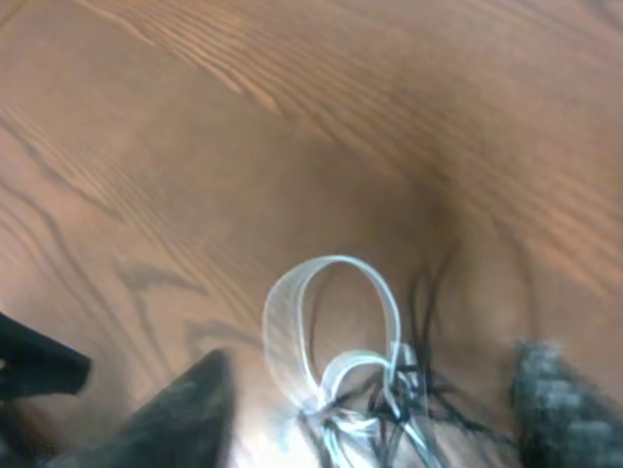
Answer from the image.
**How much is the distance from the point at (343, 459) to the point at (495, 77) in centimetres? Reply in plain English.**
Taking depth into account, the point at (343, 459) and the point at (495, 77) are 35.0 centimetres apart.

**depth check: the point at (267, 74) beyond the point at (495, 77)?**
yep

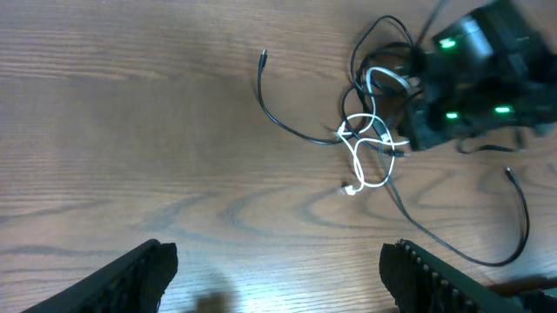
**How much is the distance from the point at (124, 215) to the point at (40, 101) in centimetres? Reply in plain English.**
Taking depth into account, the point at (124, 215) and the point at (40, 101) are 20.2 centimetres apart.

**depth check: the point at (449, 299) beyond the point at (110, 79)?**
nope

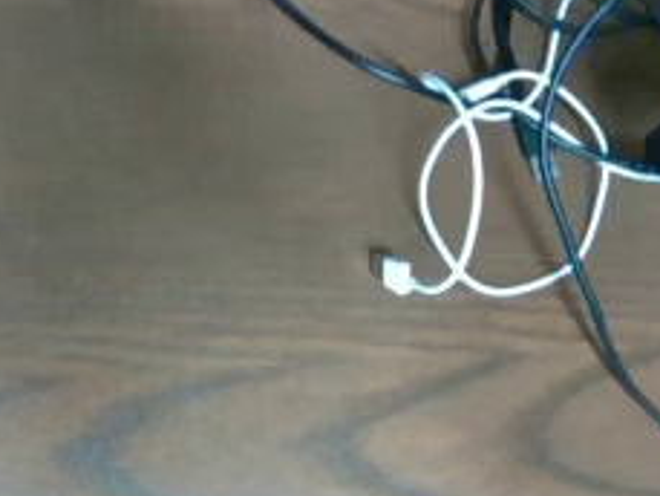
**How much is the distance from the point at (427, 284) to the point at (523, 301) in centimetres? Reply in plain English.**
Taking depth into account, the point at (427, 284) and the point at (523, 301) are 5.0 centimetres apart.

